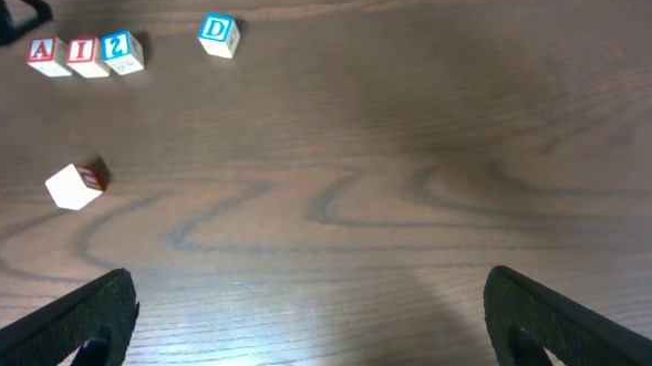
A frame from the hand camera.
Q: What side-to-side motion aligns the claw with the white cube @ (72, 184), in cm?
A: left 22.0 centimeters
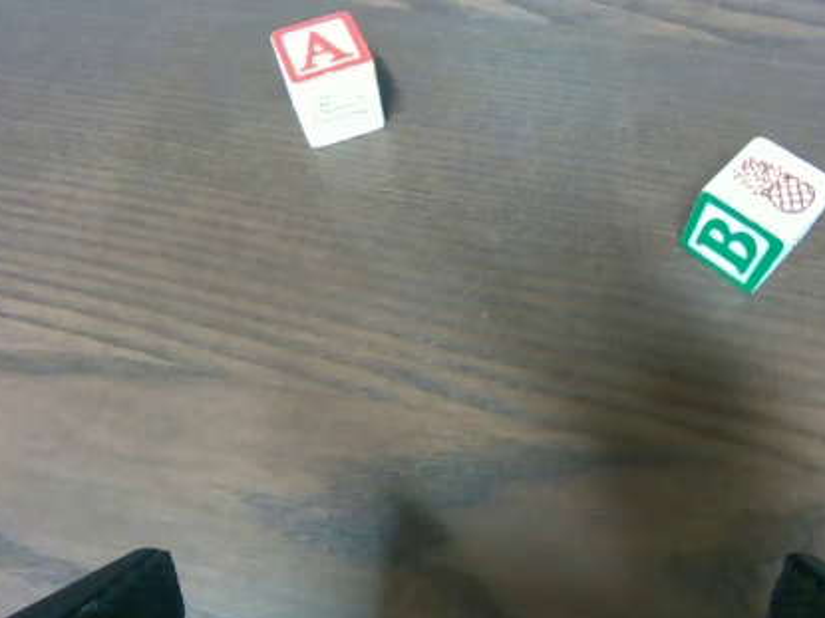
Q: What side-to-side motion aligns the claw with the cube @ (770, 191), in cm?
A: right 9.1 centimeters
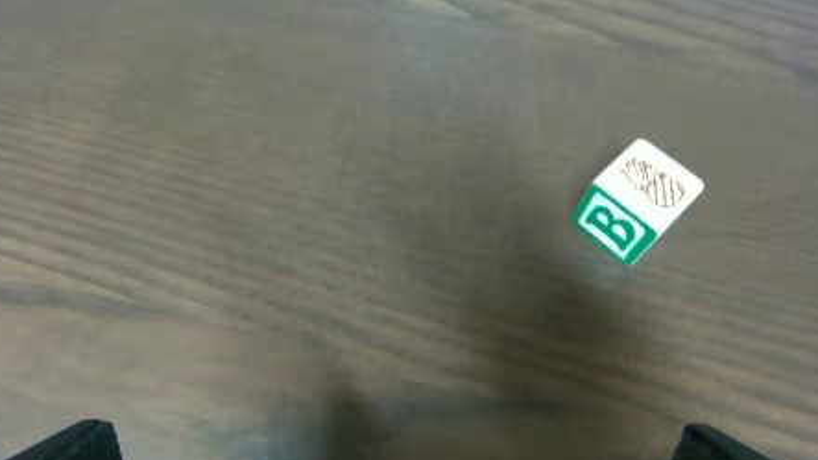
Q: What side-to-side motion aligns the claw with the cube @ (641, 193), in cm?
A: right 9.1 centimeters
